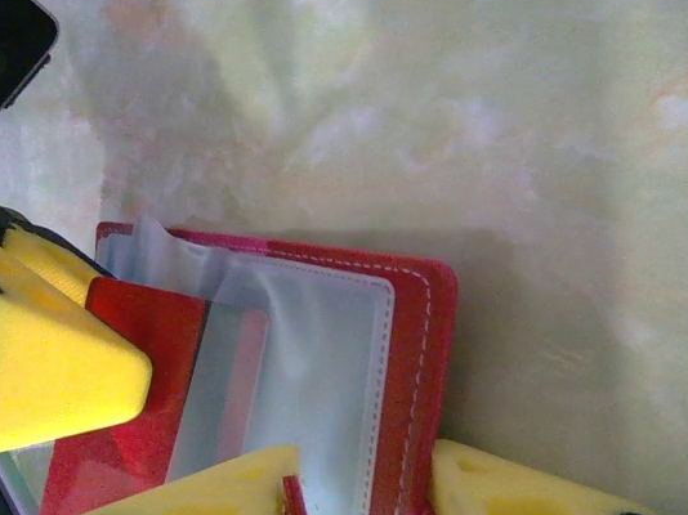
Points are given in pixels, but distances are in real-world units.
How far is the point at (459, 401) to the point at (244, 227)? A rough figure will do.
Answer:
8 centimeters
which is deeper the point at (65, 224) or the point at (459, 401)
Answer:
The point at (65, 224)
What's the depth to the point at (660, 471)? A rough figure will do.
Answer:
7 centimeters
